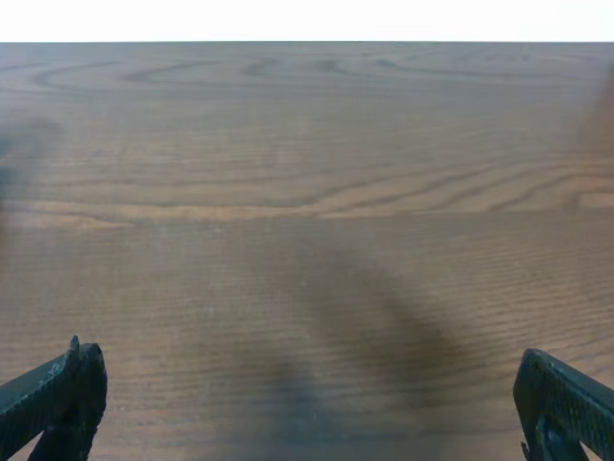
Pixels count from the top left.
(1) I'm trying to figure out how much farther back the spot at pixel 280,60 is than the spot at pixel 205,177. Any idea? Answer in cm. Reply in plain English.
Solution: About 16.5 cm.
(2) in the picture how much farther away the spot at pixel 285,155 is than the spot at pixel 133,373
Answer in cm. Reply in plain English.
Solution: Estimated 14.8 cm.
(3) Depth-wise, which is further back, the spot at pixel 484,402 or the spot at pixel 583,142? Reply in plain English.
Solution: The spot at pixel 583,142 is the farther one.
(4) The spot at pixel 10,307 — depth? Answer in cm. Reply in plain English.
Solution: I'd estimate 26.3 cm.
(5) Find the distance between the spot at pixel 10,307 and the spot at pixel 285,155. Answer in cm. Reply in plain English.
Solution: Approximately 23.9 cm.
